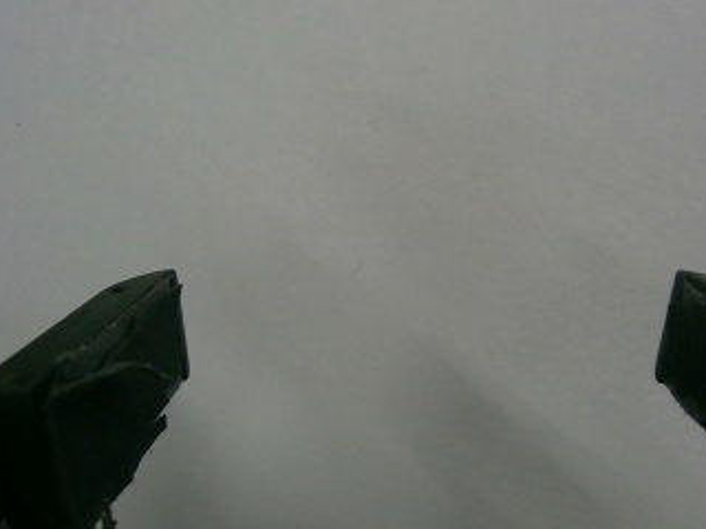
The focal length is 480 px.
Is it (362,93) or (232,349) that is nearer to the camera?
(232,349)

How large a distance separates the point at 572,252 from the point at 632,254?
0.065 ft

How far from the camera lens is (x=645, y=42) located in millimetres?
197

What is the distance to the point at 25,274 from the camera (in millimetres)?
172

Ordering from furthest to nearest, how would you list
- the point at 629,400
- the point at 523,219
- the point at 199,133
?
the point at 199,133, the point at 523,219, the point at 629,400

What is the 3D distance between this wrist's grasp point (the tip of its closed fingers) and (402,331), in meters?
0.043

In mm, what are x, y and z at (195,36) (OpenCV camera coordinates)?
(-71, -103, 217)

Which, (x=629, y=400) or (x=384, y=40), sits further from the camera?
(x=384, y=40)

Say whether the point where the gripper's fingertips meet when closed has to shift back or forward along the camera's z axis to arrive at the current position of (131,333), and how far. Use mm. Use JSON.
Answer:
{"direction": "back", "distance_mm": 38}

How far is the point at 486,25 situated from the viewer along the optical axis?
0.683ft

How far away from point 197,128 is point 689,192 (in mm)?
187

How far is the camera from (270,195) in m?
0.178

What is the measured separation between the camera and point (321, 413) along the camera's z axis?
0.144 meters

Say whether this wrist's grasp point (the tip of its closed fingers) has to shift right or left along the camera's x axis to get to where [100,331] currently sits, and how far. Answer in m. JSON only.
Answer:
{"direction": "left", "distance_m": 0.049}

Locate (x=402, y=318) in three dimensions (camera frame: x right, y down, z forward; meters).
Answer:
(0.016, 0.017, 0.154)

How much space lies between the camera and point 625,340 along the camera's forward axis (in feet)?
0.478

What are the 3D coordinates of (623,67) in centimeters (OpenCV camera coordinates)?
(11.2, -8.2, 19.2)

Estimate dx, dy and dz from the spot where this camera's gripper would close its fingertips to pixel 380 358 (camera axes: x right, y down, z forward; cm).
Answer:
(-0.5, 2.3, 3.8)

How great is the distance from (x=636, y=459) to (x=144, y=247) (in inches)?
6.71

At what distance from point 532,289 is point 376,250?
0.054m

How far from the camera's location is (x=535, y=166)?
17.5 cm

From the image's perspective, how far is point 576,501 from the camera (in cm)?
12.8

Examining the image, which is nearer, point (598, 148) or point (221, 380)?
point (221, 380)

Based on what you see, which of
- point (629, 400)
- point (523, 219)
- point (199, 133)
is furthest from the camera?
point (199, 133)

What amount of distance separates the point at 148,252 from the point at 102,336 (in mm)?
110

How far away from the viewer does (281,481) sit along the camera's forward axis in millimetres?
137

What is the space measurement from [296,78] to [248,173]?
0.050 m
